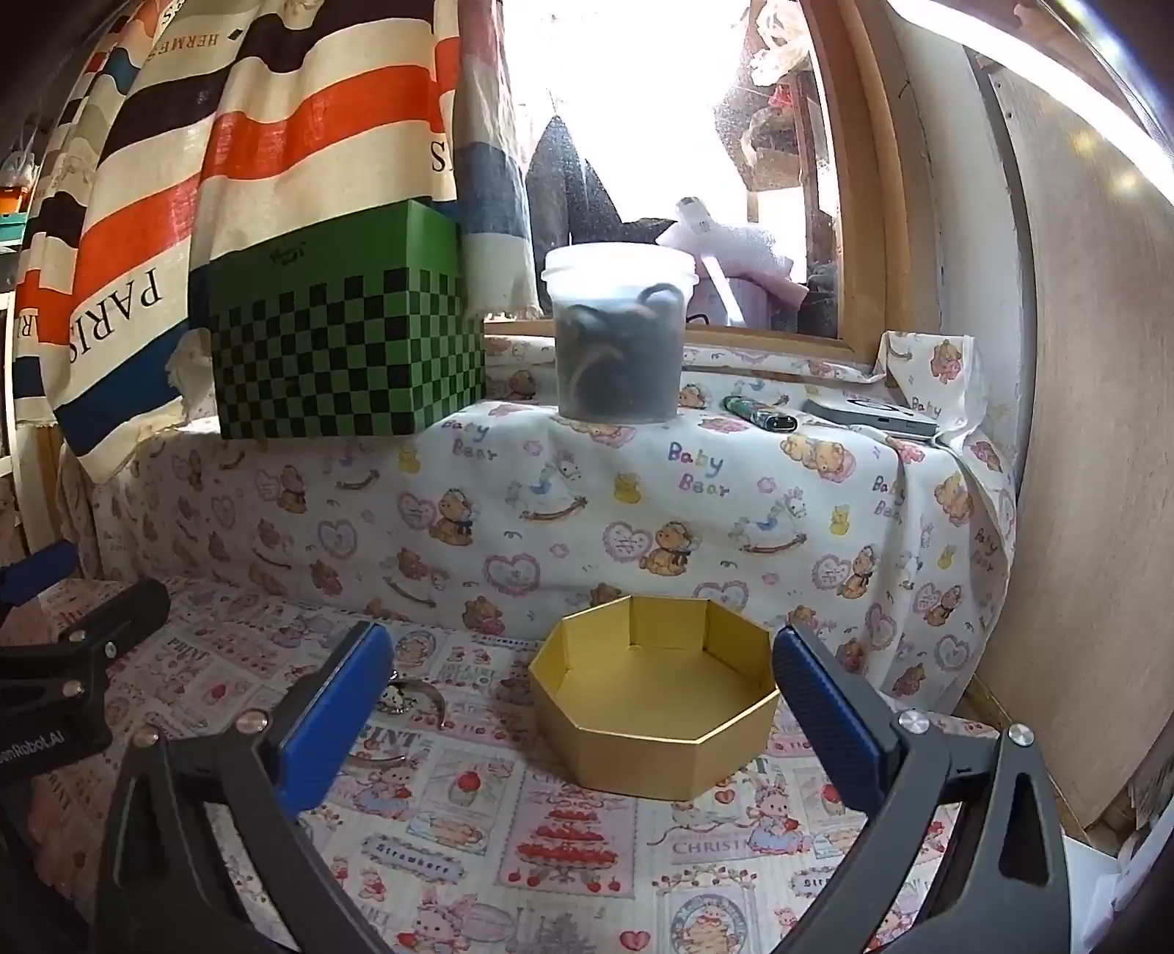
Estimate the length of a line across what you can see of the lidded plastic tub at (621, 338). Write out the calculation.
Actual span ≈ 7.7 cm
Edge pixels: (554, 330), (683, 336)
Span in the image = √((683 - 554)² + (336 - 330)²) = 129 px
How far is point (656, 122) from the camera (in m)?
0.599
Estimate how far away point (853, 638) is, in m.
0.268
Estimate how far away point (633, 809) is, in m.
0.162
